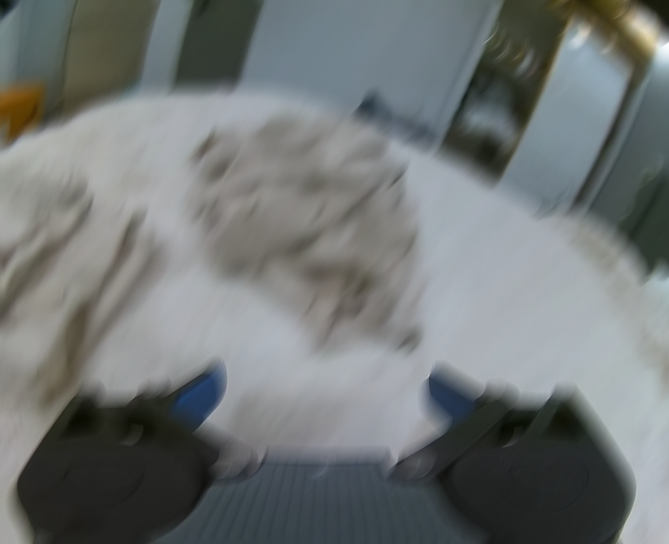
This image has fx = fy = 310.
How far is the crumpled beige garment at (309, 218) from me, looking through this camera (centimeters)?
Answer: 26.2 centimeters
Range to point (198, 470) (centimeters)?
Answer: 5.8 centimeters
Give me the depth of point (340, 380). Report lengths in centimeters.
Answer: 22.4 centimeters
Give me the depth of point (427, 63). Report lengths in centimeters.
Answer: 177.3 centimeters
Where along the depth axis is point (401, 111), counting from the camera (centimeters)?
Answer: 204.3 centimeters
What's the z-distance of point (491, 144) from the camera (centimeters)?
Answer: 182.1 centimeters
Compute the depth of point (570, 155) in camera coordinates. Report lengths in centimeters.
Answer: 143.4 centimeters
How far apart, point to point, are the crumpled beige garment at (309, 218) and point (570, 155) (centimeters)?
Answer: 220.3 centimeters
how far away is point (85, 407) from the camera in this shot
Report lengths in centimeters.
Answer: 7.0 centimeters
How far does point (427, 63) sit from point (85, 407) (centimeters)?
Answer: 260.7 centimeters
